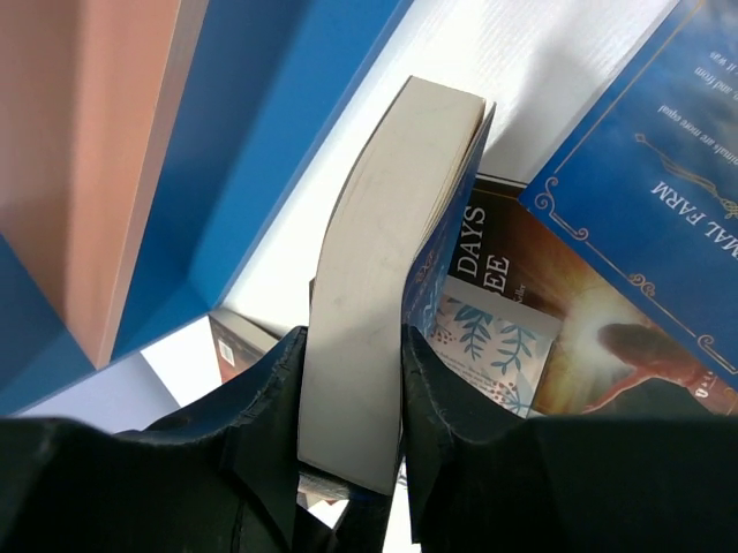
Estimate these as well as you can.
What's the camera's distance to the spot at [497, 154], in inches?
9.9 in.
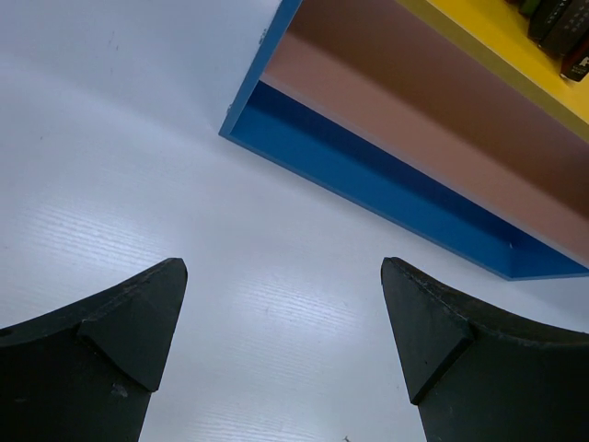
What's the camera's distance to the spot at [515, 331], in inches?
2.9 in.
